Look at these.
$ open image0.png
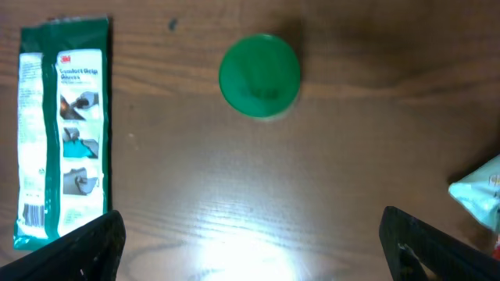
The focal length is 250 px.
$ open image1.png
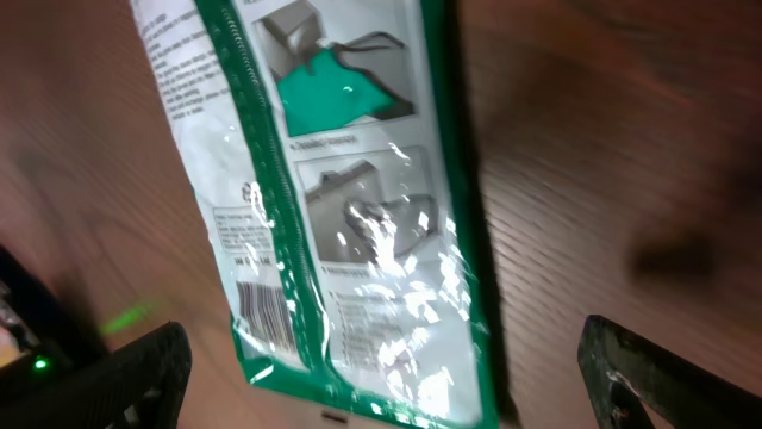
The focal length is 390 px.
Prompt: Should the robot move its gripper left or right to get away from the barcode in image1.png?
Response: right

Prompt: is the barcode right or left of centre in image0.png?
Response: left

